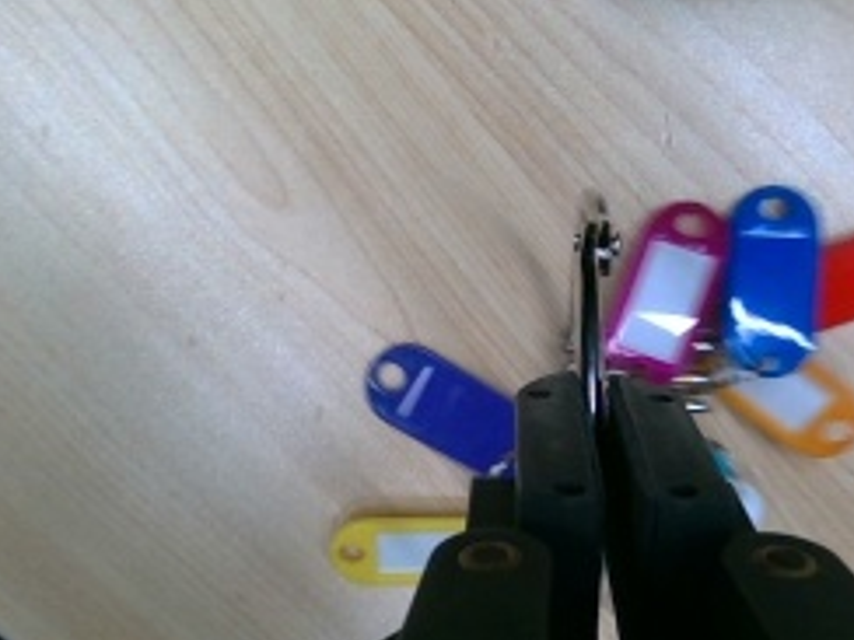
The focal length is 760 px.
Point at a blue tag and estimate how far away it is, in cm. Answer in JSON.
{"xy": [775, 232], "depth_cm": 18.4}
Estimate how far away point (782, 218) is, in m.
0.185
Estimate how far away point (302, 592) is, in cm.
20.6
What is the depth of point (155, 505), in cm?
19.6
